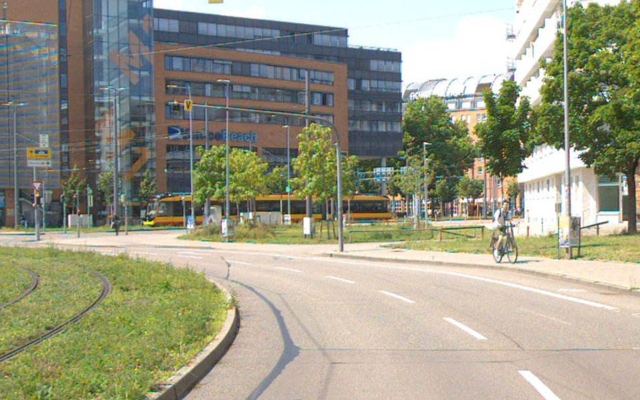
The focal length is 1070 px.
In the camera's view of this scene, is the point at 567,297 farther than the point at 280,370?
Yes

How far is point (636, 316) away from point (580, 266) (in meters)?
11.9

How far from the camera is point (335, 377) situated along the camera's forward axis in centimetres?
1084

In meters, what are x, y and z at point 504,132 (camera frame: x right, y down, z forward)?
(6.93, -2.43, 39.88)

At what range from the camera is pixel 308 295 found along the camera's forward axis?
22.4 meters

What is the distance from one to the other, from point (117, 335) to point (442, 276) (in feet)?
57.1

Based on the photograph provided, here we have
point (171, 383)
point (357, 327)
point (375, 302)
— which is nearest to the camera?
point (171, 383)

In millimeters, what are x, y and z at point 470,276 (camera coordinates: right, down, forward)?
(4101, 1995, 29190)

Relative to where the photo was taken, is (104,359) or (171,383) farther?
(104,359)

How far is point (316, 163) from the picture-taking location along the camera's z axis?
56944mm

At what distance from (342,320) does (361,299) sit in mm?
4402

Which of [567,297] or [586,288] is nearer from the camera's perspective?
[567,297]

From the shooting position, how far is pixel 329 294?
73.5 ft

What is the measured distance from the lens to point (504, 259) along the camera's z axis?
35164 mm

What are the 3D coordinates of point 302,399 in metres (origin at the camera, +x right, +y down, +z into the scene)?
(-0.15, 1.69, 9.59)

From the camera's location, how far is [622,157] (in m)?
47.3

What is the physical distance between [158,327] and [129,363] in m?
4.08

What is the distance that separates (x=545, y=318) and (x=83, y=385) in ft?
31.9

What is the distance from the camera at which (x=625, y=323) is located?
1599 cm

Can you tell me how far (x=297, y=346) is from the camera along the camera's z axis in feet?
44.5

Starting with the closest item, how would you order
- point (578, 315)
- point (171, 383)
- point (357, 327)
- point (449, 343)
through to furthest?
1. point (171, 383)
2. point (449, 343)
3. point (357, 327)
4. point (578, 315)

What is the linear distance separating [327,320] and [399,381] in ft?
21.5

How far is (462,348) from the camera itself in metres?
13.1
